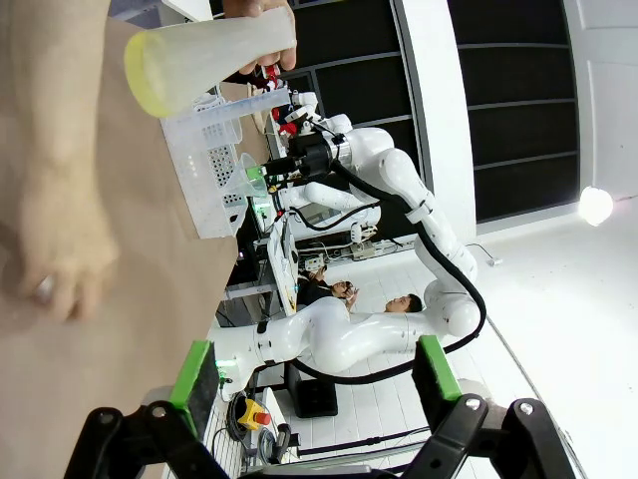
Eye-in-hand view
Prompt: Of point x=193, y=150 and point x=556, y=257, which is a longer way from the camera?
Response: point x=556, y=257

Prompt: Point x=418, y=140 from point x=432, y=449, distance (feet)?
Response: 15.8

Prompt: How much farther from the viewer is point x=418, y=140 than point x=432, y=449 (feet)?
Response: 14.5

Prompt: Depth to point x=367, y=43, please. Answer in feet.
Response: 13.1

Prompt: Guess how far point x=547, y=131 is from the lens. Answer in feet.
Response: 14.5

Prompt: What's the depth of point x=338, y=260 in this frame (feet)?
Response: 17.5

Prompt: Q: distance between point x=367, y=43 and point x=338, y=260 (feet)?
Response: 10.1

